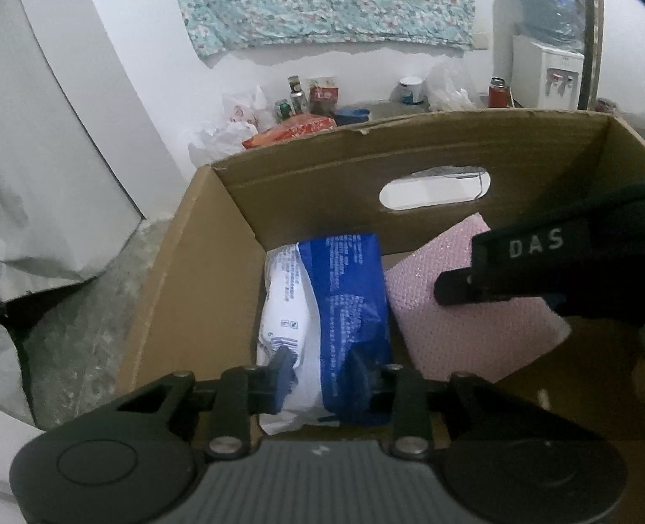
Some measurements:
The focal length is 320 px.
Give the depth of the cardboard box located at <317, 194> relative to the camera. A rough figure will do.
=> 21 cm
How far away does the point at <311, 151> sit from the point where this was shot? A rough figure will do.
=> 19 cm
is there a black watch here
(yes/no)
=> no
